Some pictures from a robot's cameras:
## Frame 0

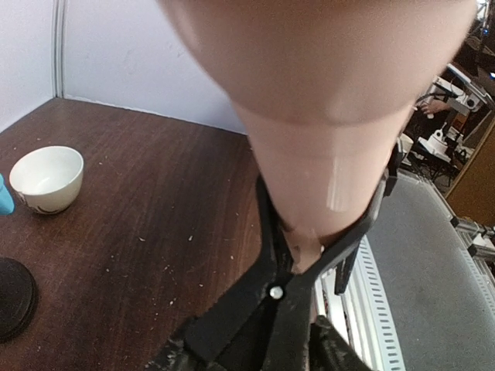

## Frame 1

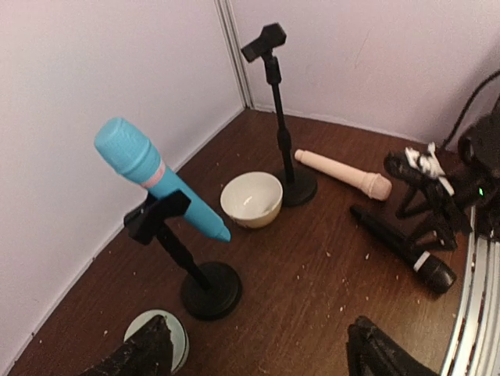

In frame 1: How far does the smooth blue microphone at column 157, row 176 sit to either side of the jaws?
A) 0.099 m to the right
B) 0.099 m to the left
B

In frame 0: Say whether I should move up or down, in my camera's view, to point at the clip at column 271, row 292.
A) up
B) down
A

